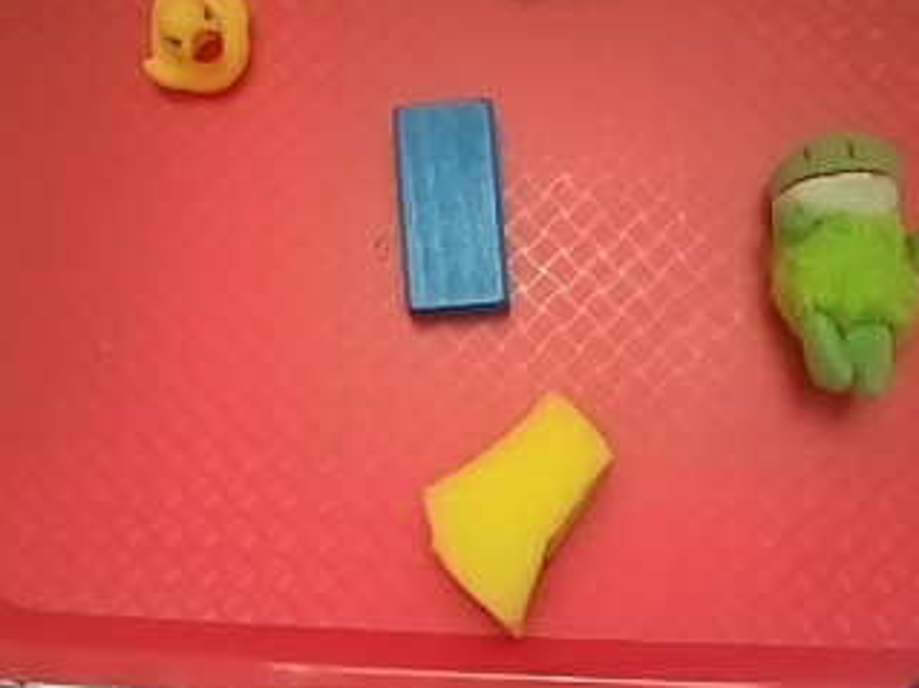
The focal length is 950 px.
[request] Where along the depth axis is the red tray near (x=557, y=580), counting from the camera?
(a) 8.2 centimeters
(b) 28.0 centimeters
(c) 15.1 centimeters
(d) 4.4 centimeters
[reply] (b) 28.0 centimeters
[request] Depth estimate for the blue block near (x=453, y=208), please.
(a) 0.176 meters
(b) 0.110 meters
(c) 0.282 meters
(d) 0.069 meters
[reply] (c) 0.282 meters
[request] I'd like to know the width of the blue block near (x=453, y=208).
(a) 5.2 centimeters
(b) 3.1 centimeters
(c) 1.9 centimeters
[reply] (b) 3.1 centimeters
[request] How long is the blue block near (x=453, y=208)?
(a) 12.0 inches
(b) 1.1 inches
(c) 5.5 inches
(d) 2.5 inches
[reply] (d) 2.5 inches
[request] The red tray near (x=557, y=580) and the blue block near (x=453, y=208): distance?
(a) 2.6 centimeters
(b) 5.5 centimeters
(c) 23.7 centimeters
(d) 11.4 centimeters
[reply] (d) 11.4 centimeters
